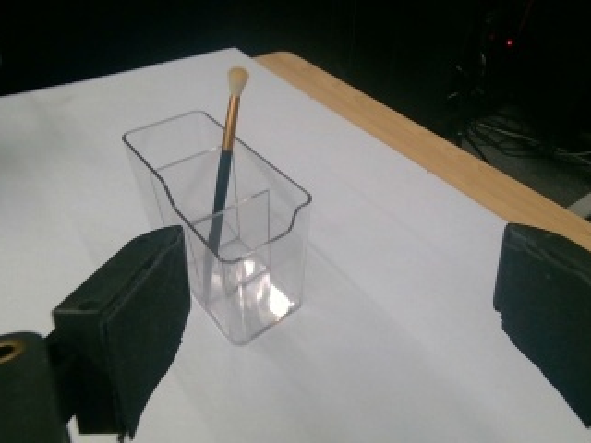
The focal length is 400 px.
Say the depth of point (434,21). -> 145.9 cm.
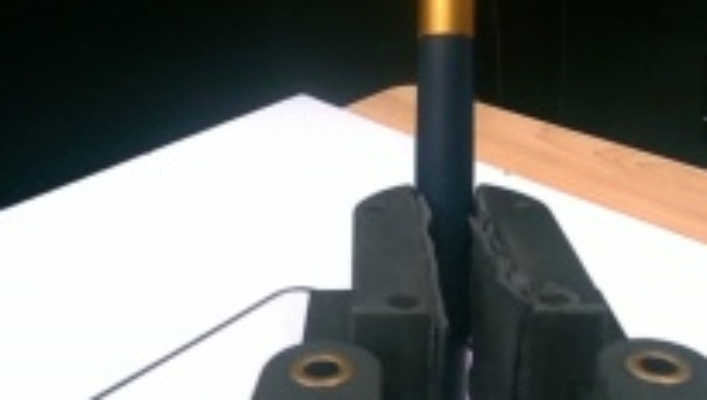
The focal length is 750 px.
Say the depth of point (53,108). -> 98.4 cm.
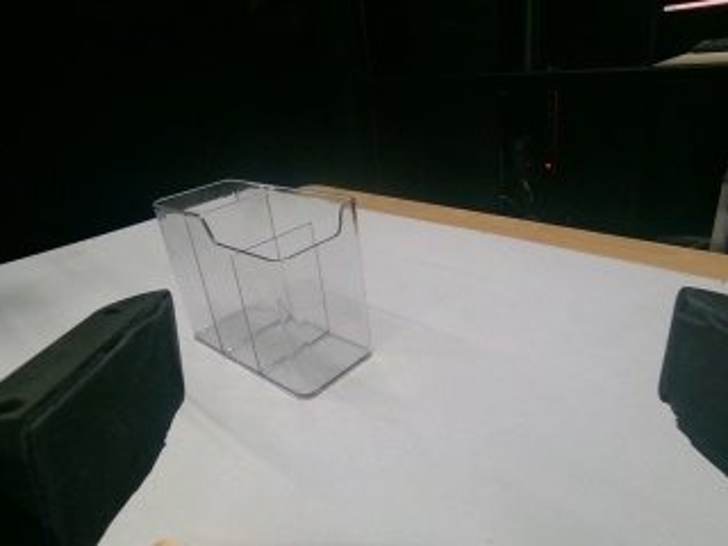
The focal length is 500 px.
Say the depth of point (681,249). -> 43.2 cm.
